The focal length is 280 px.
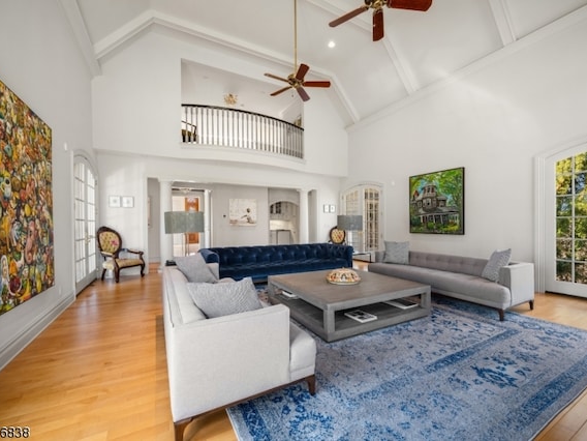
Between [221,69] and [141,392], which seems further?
[221,69]

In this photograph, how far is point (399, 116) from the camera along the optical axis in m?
6.78

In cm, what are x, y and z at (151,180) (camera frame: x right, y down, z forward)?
(-417, -118, 842)

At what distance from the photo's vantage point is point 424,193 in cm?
610

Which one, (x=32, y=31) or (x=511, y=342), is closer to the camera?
(x=511, y=342)

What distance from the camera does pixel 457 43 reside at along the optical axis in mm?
5073

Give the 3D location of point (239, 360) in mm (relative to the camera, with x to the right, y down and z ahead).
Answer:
(-297, 780, 1566)

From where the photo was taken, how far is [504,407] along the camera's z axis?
165cm

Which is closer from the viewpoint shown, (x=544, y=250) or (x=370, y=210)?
(x=544, y=250)

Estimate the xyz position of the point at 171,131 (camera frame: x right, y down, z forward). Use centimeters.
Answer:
(-269, -196, 628)

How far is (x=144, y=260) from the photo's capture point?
6.26m

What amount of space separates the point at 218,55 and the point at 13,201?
574 centimetres

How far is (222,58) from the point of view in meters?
6.78

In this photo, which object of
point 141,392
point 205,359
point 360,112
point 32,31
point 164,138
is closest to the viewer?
point 205,359

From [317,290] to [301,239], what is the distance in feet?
18.0

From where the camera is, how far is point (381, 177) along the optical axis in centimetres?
735

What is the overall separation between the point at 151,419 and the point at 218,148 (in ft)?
18.8

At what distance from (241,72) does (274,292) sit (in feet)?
18.7

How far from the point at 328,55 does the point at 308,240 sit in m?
5.12

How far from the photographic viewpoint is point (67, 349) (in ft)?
8.71

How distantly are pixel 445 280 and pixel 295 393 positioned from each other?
274 cm

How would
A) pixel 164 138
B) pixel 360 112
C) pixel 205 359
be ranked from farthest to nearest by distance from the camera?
pixel 360 112 > pixel 164 138 > pixel 205 359

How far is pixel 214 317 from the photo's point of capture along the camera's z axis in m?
1.71
